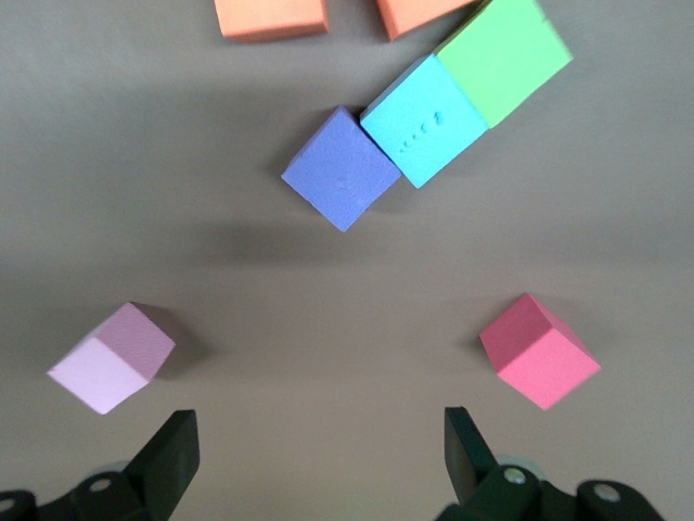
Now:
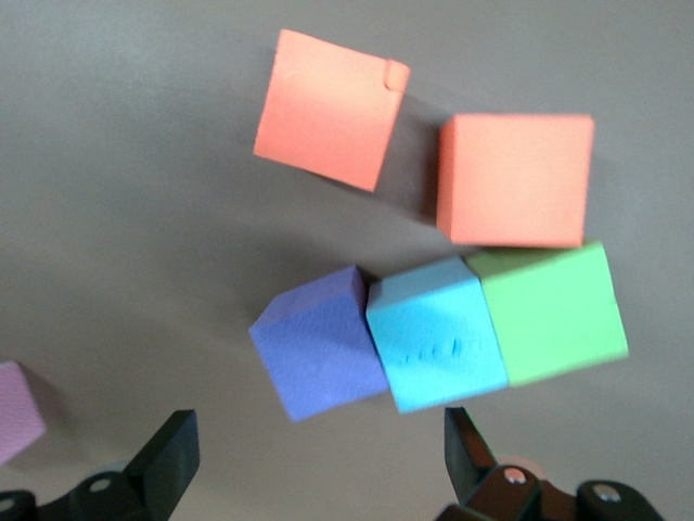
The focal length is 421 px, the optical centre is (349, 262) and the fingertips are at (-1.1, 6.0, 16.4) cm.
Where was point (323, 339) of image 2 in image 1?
[338, 158]
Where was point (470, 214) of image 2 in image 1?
[405, 3]
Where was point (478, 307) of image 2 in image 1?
[442, 78]
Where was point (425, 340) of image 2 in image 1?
[413, 123]
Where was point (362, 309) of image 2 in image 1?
[357, 122]
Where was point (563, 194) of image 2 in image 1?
out of view
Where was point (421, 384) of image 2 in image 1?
[424, 159]
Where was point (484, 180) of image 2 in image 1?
out of view
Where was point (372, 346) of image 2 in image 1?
[375, 146]
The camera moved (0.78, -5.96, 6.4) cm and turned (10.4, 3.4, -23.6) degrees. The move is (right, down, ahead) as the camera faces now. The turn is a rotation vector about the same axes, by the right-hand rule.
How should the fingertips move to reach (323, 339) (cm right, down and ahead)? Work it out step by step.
Same point in image 1: (338, 158)
Lens distortion: small
With the camera's turn undone = (338, 158) rotated by (-10.4, -3.4, 23.6) degrees = (340, 233)
Shift in y = 233 - 339 = -106 px
Pixels from centre = 233 - 262 = -29 px
Depth = (focal length * move down - pixels from centre * move ahead) / shift = (421 * (-5.96) - (-29) * 6.4) / (-106) = (-2509.16 - (-185.6)) / (-106) = -2323.56 / (-106) = 21.9 cm
Right of the camera = (x - centre x) * depth / focal length = (323 - 349) * 21.9 / 421 = -1.4 cm
Down from the camera = (y - centre y) * depth / focal length = (339 - 262) * 21.9 / 421 = 4.0 cm
From the fingertips = (right, down, depth) - fingertips = (-1.4, 4.0, 21.9) - (-1.1, 6.0, 16.4) = (-0.3, -2.0, 5.5) cm
Is that point where the fingertips would close? no
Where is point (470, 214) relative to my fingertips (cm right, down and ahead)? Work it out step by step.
Same point in image 1: (405, 3)
Lens distortion: small
With the camera's turn undone = (405, 3) rotated by (-10.4, -3.4, 23.6) degrees = (452, 133)
Shift in y = 133 - 214 = -81 px
Pixels from centre = 133 - 262 = -129 px
Depth = (focal length * move down - pixels from centre * move ahead) / shift = (421 * (-5.96) - (-129) * 6.4) / (-81) = (-2509.16 - (-825.6)) / (-81) = -1683.56 / (-81) = 20.8 cm
Right of the camera = (x - centre x) * depth / focal length = (470 - 349) * 20.8 / 421 = 6.0 cm
Down from the camera = (y - centre y) * depth / focal length = (214 - 262) * 20.8 / 421 = -2.4 cm
From the fingertips = (right, down, depth) - fingertips = (6.0, -2.4, 20.8) - (-1.1, 6.0, 16.4) = (7.1, -8.4, 4.4) cm
Is that point where the fingertips would close? no
